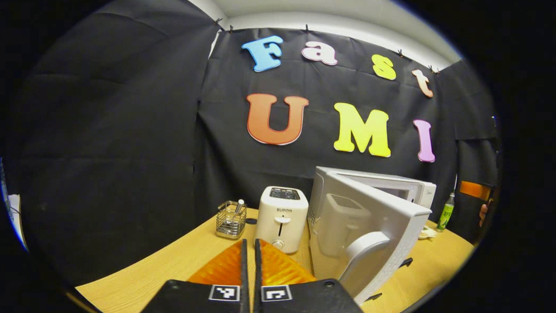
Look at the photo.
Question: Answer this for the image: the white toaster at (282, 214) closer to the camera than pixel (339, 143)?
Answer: Yes.

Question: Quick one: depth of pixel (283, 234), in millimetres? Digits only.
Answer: 349

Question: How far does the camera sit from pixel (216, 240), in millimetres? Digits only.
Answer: 364

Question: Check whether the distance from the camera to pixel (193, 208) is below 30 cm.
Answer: No.

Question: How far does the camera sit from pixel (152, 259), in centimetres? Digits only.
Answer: 20.7

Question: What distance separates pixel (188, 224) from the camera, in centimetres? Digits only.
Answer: 70.2

